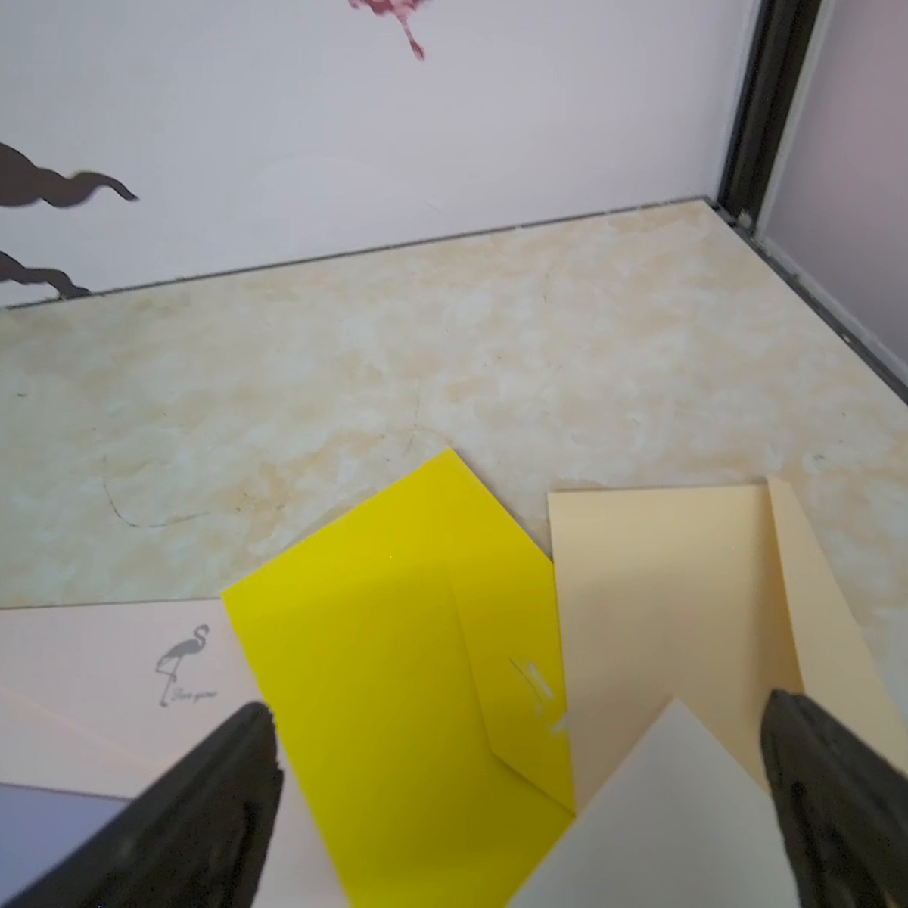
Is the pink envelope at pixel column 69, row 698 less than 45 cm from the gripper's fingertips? Yes
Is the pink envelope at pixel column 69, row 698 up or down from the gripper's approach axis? Down
